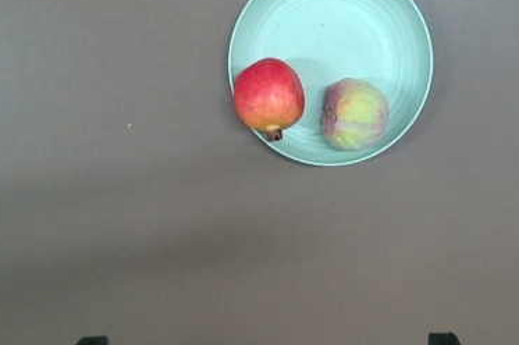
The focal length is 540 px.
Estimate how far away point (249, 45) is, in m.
0.604
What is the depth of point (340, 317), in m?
0.655
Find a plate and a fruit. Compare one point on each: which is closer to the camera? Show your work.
Plate: at (331, 17), depth ≈ 60.5 cm
Fruit: at (269, 96), depth ≈ 54.7 cm
Compare the depths: 54.7 < 60.5
Closer to the camera: fruit
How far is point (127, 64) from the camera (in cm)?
61.7
